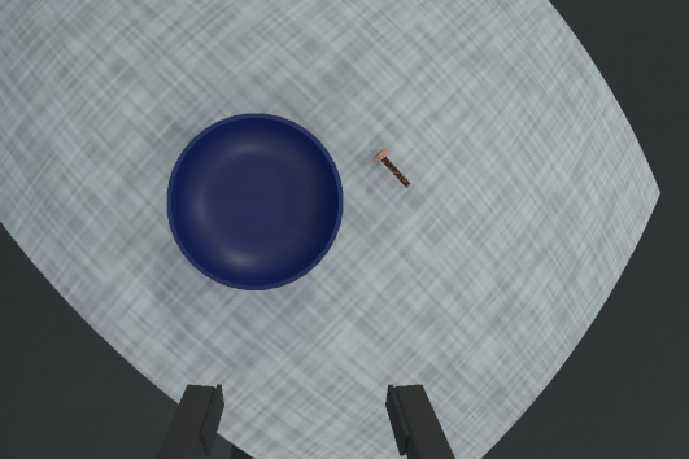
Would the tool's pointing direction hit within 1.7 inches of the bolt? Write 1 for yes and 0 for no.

0

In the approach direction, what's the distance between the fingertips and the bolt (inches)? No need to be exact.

6 inches

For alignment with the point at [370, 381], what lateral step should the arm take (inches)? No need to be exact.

Right: 2 inches

